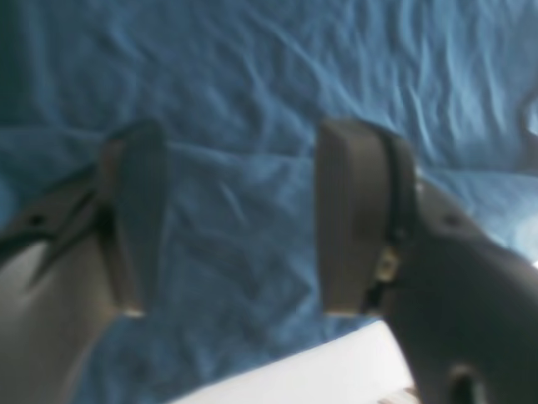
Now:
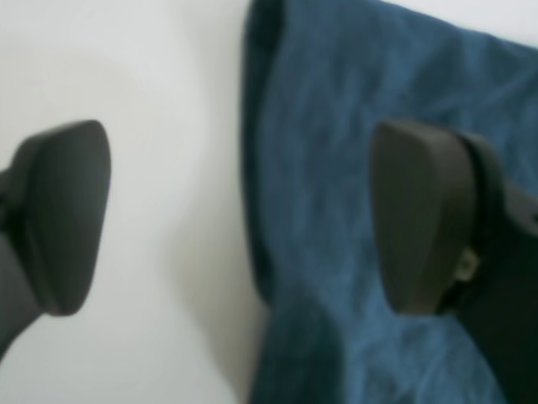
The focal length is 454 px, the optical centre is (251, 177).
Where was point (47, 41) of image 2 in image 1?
out of view
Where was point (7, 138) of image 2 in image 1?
out of view
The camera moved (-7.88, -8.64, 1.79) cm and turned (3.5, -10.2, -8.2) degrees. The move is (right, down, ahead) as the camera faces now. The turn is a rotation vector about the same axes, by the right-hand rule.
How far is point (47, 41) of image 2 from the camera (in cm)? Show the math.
In image 1: out of view, so can't triangulate
Estimated depth ≈ 13.0 cm
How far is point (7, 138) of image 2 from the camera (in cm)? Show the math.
In image 1: out of view, so can't triangulate
Estimated depth ≈ 12.8 cm
